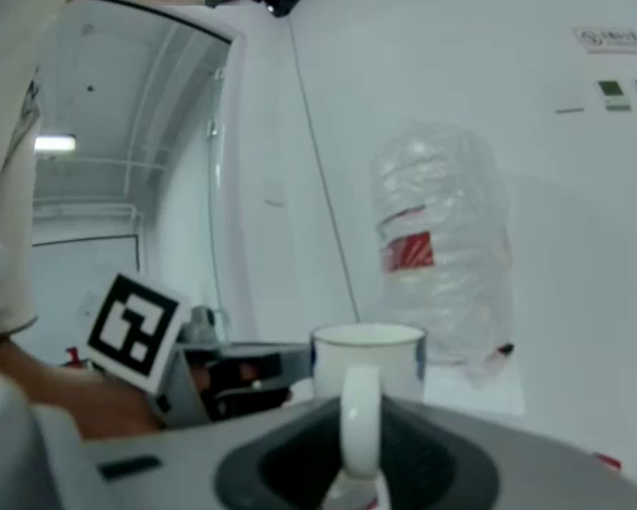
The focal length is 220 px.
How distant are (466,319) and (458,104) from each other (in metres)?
0.57

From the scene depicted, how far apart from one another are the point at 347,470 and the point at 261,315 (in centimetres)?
69.5

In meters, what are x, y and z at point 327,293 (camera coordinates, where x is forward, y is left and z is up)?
(0.743, -0.031, -0.134)

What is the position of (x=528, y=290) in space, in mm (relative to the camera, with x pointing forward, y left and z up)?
(340, -465, -62)

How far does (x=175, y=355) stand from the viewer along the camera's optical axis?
0.385ft

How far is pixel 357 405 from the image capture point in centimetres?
8.2

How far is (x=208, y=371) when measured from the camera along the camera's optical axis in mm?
134

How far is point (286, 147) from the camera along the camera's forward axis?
0.92 m

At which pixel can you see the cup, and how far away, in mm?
(369, 354), 102 mm

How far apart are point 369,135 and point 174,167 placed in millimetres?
2755

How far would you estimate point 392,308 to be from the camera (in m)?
0.37

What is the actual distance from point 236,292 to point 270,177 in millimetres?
471

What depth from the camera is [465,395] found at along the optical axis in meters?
0.24

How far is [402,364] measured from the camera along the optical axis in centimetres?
9.8

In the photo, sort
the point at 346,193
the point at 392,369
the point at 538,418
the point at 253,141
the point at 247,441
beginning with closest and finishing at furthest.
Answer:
the point at 247,441 → the point at 392,369 → the point at 538,418 → the point at 346,193 → the point at 253,141

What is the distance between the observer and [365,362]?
0.331ft

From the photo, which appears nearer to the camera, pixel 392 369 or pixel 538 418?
pixel 392 369

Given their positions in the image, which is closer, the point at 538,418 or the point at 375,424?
the point at 375,424
